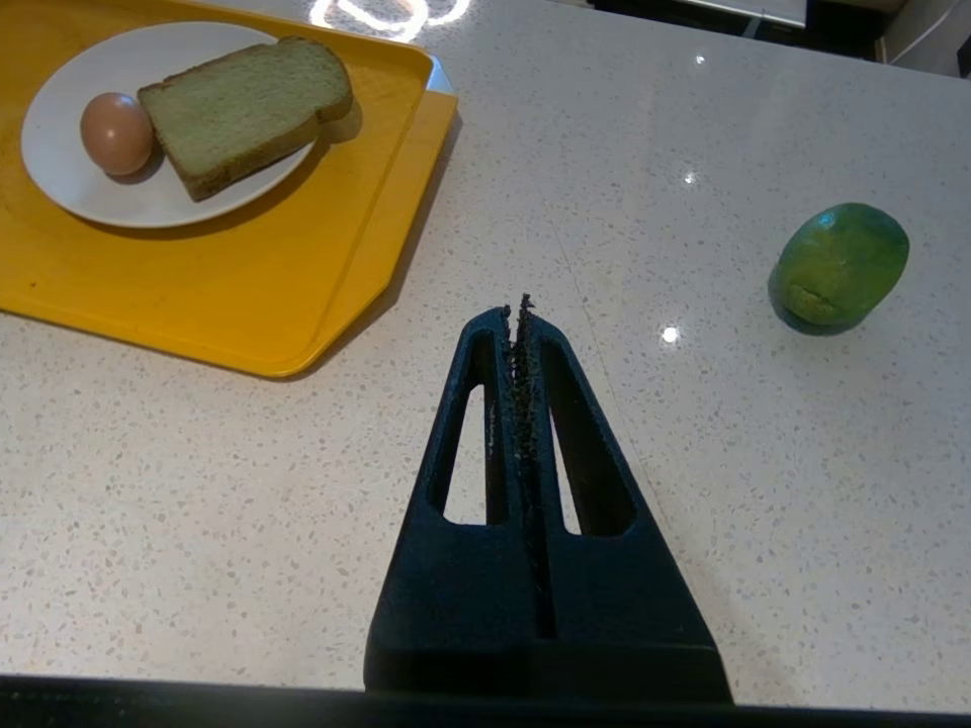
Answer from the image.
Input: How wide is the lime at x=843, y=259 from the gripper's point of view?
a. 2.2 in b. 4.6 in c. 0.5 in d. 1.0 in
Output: a
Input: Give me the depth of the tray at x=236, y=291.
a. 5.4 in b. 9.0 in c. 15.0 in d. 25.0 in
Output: c
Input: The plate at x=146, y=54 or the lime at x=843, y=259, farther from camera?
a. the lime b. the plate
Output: b
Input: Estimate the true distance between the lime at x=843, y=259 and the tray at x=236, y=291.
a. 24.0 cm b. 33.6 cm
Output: b
